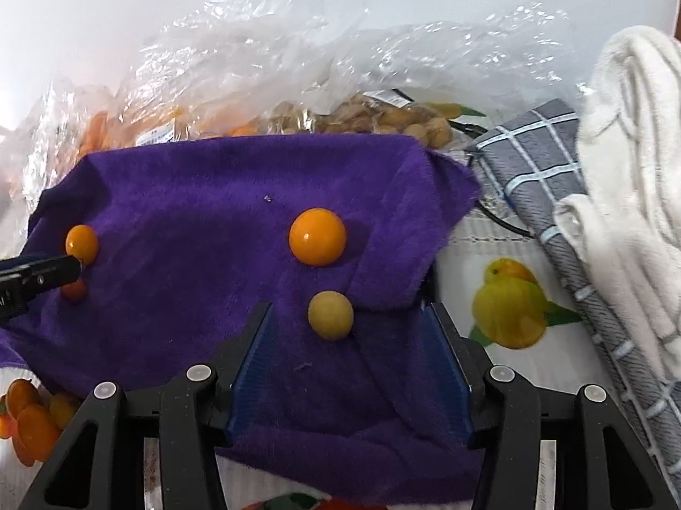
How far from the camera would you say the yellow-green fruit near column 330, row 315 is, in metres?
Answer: That's 0.158 m.
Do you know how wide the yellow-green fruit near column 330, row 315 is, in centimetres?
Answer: The yellow-green fruit near column 330, row 315: about 2.4 cm.
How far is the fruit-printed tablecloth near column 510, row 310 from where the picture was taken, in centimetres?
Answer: Estimated at 17.8 cm.
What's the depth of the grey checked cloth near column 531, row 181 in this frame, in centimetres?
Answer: Looks like 19.8 cm.
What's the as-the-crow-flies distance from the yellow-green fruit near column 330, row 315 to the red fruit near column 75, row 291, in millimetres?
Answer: Around 195 mm, point to point.
